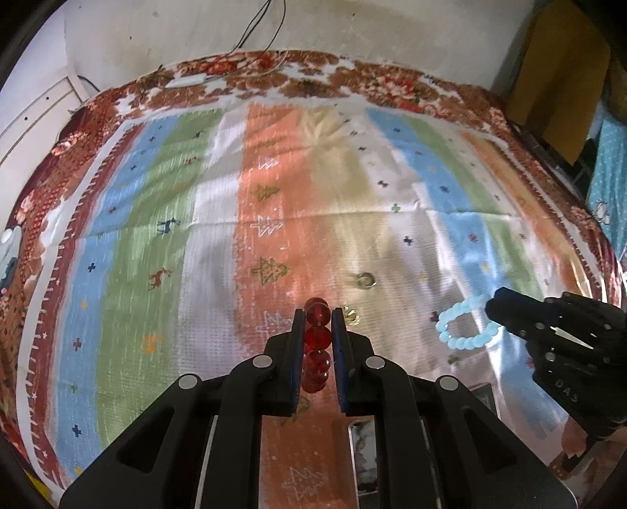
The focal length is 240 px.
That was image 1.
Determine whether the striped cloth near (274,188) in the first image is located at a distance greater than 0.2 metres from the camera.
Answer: yes
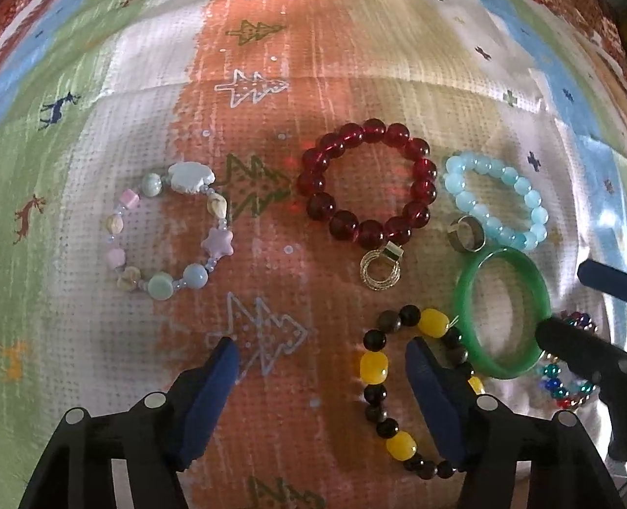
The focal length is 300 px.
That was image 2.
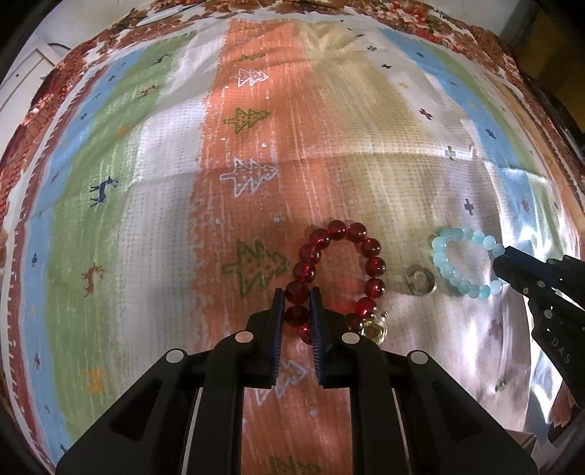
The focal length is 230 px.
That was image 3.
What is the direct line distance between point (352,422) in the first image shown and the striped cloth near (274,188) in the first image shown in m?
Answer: 0.324 metres
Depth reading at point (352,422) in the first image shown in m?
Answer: 0.191 metres
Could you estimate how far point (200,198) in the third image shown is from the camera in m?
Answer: 0.149 metres
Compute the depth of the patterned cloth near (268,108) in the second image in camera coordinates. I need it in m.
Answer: 0.150 metres
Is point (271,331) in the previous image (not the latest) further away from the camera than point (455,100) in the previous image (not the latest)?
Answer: no
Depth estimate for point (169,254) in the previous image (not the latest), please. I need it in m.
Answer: 0.122 metres
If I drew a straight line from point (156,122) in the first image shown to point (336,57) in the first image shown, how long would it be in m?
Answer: 0.665 metres
